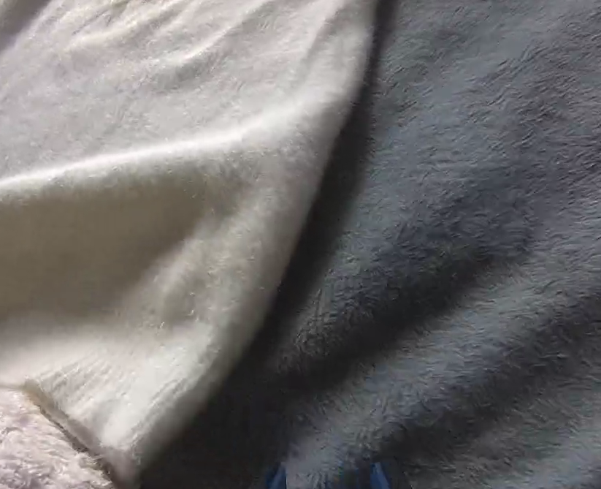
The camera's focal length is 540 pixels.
distance camera the surface at (x=405, y=398)
(Unit: mm) Approximately 192 mm.
The surface at (x=146, y=36) or the surface at (x=327, y=33), farther from camera? The surface at (x=146, y=36).
Of the surface at (x=32, y=292) and the surface at (x=293, y=468), which is a longer way from the camera? The surface at (x=32, y=292).
How far into the scene is the surface at (x=316, y=131), counting from the camera? (Unit: mm) Approximately 256 mm.
What's the depth to the surface at (x=212, y=118)? (Unit: mm) Approximately 287 mm.
